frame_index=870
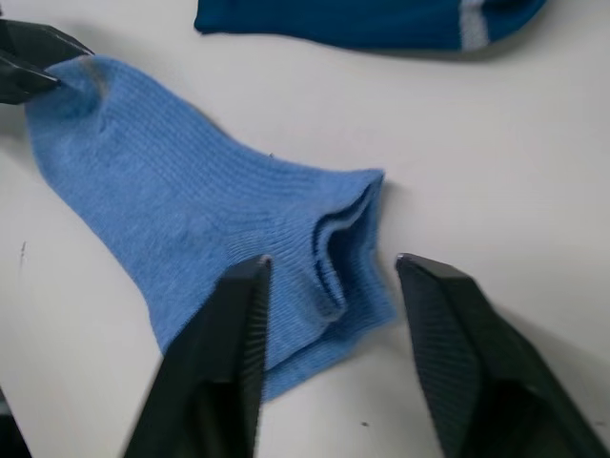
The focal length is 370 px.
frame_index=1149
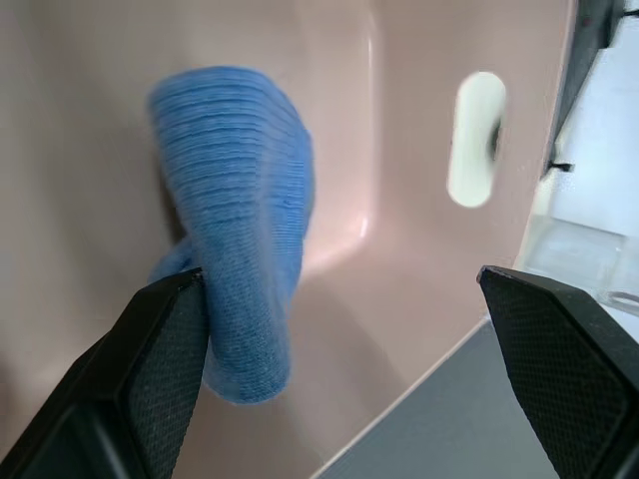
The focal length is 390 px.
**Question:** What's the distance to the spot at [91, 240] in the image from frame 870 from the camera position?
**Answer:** The spot at [91, 240] in the image from frame 870 appears at a camera distance of 19.2 cm.

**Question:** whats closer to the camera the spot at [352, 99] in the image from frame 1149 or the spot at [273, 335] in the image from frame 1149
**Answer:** Comparing the spot at [352, 99] in the image from frame 1149 and the spot at [273, 335] in the image from frame 1149, the smaller distance from the camera belongs to the spot at [273, 335] in the image from frame 1149.

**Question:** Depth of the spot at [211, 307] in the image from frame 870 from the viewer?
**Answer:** Relative to the camera, the spot at [211, 307] in the image from frame 870 sits at a depth of 7.0 cm.

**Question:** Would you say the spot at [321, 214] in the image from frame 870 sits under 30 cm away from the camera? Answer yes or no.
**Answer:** Yes

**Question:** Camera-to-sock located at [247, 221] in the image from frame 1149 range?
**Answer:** The sock located at [247, 221] in the image from frame 1149 lies at roughly 9.3 cm from the camera.

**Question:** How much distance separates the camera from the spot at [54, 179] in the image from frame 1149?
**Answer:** Along the camera's viewing axis, the spot at [54, 179] in the image from frame 1149 is 12.6 cm out.

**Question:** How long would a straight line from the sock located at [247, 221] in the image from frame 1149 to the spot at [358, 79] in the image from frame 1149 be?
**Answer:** The 3D distance between the sock located at [247, 221] in the image from frame 1149 and the spot at [358, 79] in the image from frame 1149 comes to 14.5 cm.

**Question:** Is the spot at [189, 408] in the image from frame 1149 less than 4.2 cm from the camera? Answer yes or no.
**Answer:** No

